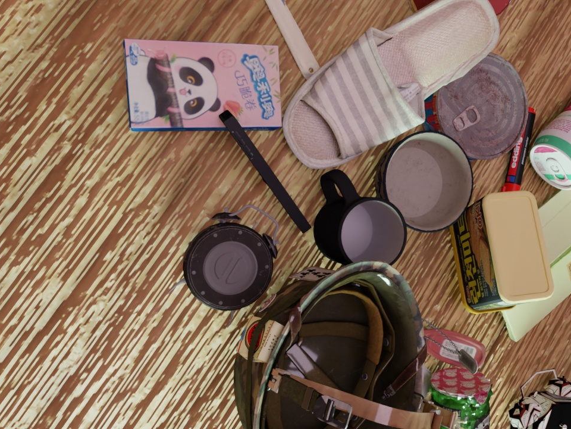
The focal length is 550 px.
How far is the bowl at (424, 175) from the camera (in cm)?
64.4
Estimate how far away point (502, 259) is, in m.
0.606
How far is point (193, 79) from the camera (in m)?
0.549
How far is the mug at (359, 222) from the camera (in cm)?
60.0
